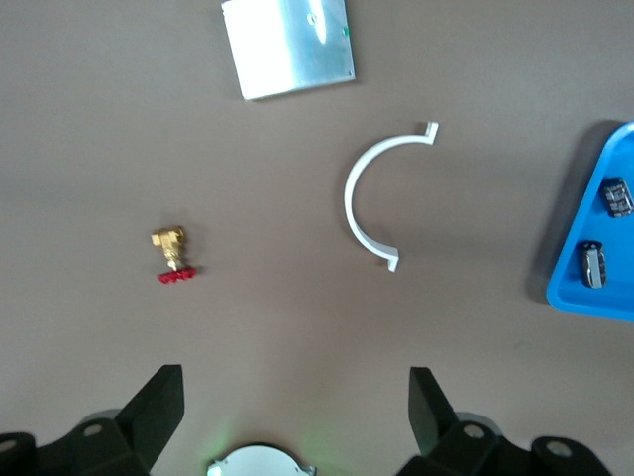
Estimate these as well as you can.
In a straight line, how far is the white curved bracket located at (381, 250) from the fingertips?
around 373 millimetres

